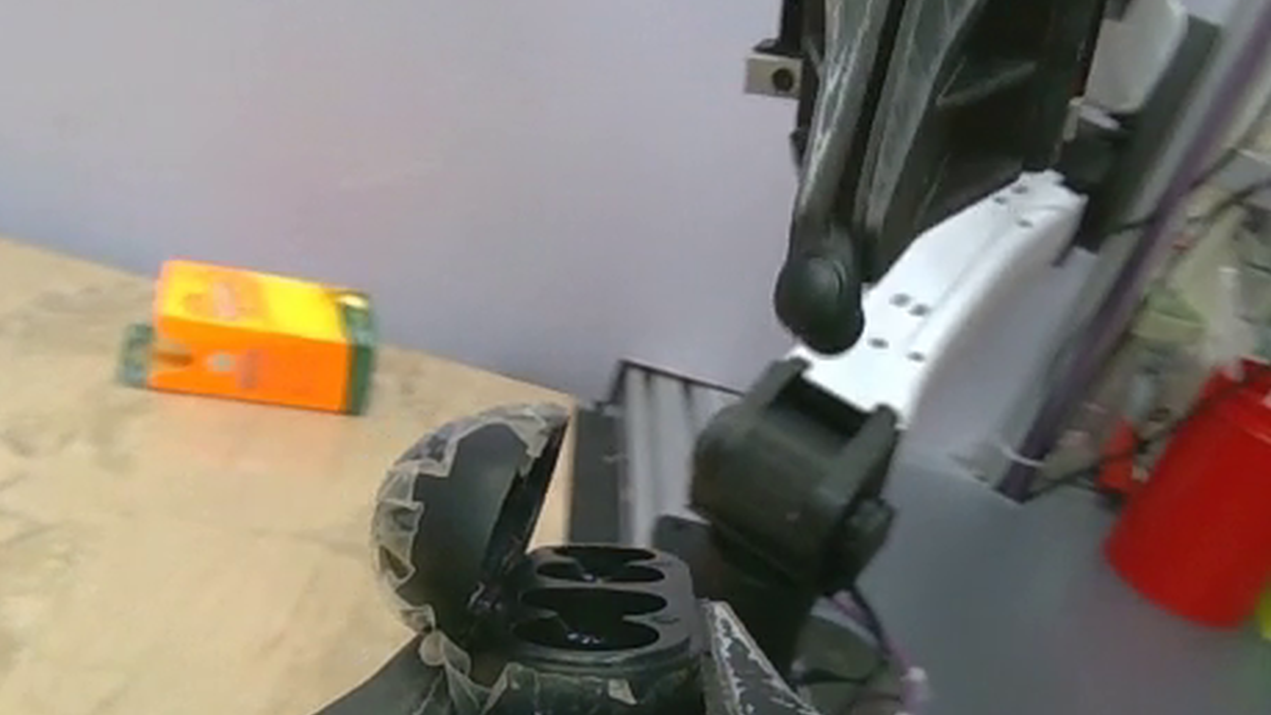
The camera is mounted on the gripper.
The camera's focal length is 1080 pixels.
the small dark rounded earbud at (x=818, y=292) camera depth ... 0.185 meters
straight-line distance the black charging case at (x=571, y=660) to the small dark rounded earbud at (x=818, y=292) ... 0.097 meters
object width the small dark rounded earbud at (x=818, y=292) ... 0.015 meters
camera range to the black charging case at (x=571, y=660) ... 0.108 meters
